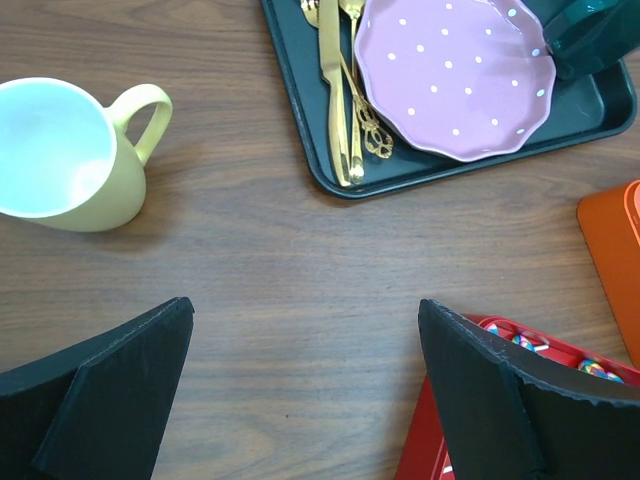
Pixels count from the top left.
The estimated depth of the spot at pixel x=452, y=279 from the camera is 0.35 m.
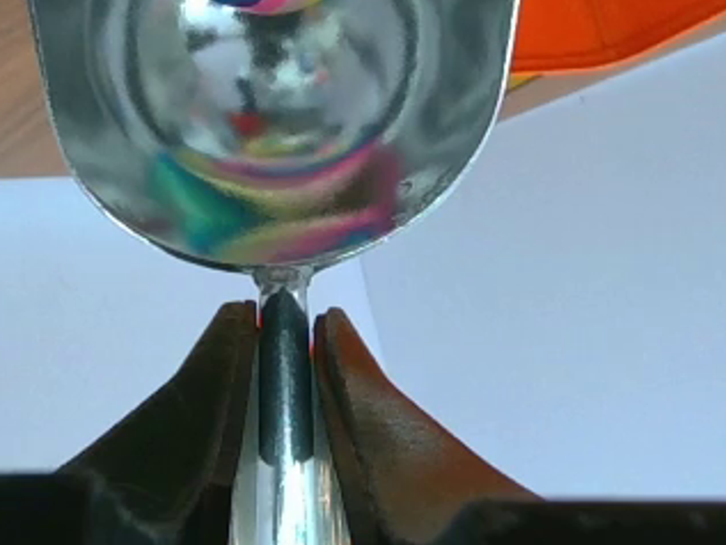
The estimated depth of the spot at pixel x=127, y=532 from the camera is 0.04 m.
